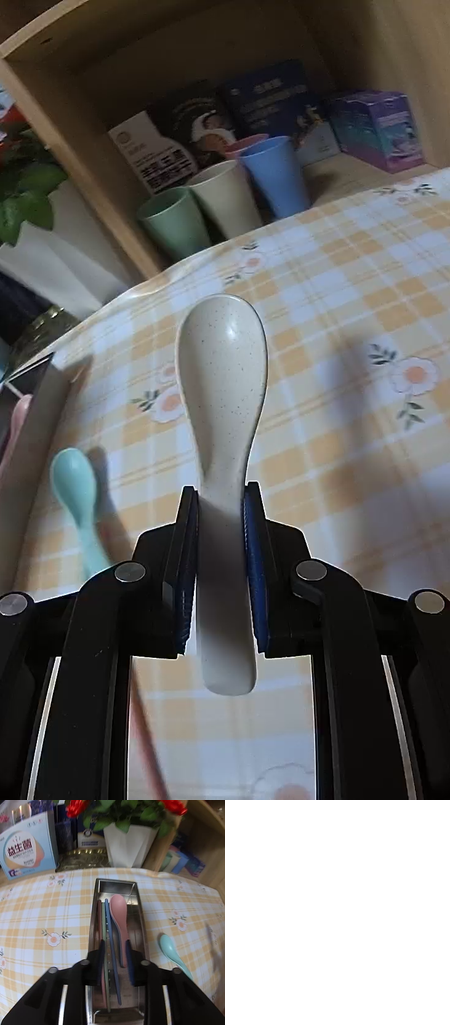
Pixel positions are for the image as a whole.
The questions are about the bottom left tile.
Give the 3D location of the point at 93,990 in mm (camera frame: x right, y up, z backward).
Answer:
(-29, -114, -124)

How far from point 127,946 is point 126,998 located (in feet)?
0.401

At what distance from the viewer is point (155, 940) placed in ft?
0.697

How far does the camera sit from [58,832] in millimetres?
313

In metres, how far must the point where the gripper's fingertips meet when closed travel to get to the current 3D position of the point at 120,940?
0.053

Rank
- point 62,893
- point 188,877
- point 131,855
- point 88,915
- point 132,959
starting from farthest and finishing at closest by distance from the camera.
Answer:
point 188,877, point 131,855, point 62,893, point 88,915, point 132,959

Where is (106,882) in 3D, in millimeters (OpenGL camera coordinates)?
(-14, 69, -241)

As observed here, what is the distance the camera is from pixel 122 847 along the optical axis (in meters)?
0.260

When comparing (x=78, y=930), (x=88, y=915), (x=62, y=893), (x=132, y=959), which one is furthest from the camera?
(x=62, y=893)

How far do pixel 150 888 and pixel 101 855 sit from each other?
27.7 cm

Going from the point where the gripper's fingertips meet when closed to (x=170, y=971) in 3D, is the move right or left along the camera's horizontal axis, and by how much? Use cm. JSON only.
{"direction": "right", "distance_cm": 4.5}

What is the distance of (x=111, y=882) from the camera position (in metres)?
0.239

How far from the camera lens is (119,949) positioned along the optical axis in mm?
191

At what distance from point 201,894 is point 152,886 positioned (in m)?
0.283

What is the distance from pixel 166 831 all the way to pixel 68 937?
305 millimetres

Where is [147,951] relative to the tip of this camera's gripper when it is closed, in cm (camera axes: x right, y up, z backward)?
(5.4, -2.5, -2.8)

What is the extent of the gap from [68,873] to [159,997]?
1.141ft

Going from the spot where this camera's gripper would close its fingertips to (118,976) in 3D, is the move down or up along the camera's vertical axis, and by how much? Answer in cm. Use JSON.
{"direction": "down", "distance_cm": 7.6}

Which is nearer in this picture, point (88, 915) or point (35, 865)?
point (88, 915)

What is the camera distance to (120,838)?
0.759ft

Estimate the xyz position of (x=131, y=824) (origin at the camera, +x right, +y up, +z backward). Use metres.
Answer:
(0.045, 0.209, -0.188)

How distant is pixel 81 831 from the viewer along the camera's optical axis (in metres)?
0.378

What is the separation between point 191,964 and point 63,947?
29.2cm

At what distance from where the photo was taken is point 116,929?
0.213 m

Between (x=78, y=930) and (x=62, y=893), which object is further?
(x=62, y=893)

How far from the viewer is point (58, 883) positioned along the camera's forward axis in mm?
270

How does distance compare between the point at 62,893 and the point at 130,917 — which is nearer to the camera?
the point at 130,917
